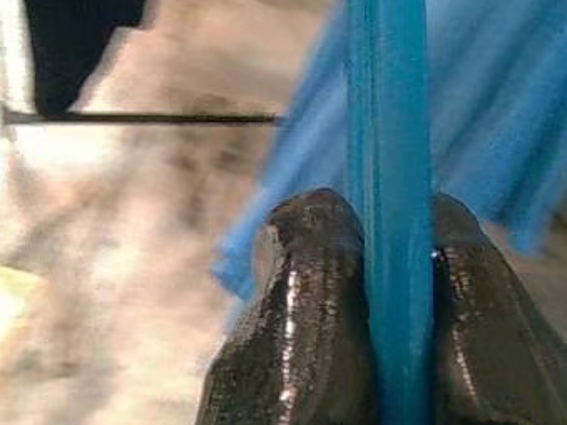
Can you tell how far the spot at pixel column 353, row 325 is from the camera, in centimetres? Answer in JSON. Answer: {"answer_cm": 6.6}
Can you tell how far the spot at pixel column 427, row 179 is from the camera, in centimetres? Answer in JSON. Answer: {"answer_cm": 7.1}
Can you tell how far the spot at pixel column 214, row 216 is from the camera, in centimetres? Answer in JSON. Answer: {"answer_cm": 99.4}
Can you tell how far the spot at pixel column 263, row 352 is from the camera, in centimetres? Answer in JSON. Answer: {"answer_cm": 6.3}
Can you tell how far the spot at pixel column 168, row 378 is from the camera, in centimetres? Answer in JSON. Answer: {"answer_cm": 81.7}
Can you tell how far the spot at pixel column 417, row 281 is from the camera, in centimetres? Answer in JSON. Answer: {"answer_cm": 6.7}
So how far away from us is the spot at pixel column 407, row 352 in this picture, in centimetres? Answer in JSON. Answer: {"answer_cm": 6.5}
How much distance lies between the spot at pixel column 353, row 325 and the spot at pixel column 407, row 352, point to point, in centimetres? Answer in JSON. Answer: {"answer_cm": 0.6}
